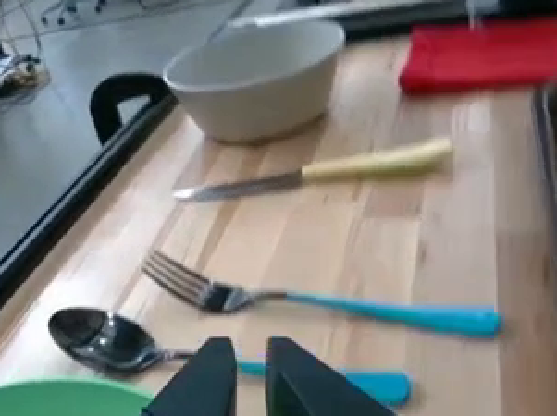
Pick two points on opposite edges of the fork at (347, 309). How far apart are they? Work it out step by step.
Actual span ~ 20.8 cm
Opposite edges: (146, 275), (493, 335)
Span in pixels = sqrt((493 - 146)**2 + (335 - 275)**2) = 352 px
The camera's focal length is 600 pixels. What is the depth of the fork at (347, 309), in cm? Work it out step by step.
Depth = focal length * actual span / span in pixels = 600 * 20.8 / 352 = 35.5 cm
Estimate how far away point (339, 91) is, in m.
0.589
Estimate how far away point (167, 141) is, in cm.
59.3
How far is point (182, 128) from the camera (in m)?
0.611
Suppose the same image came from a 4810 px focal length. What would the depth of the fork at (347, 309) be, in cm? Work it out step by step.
Depth = focal length * actual span / span in pixels = 4810 * 20.8 / 352 = 284.2 cm
